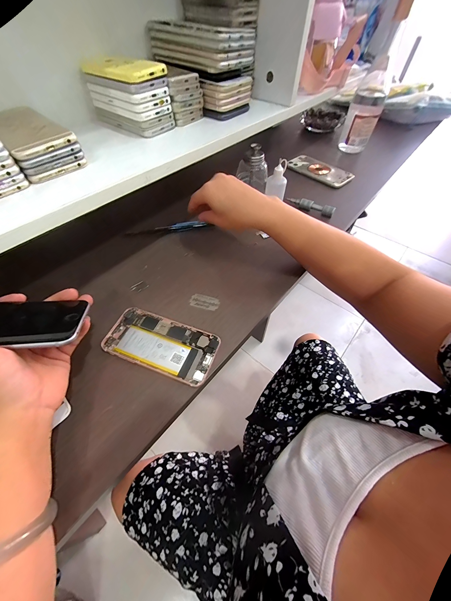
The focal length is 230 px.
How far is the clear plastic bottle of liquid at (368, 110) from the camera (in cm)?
56.9
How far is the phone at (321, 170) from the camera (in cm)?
54.5
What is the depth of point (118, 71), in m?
0.297
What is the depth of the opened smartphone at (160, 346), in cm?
28.7
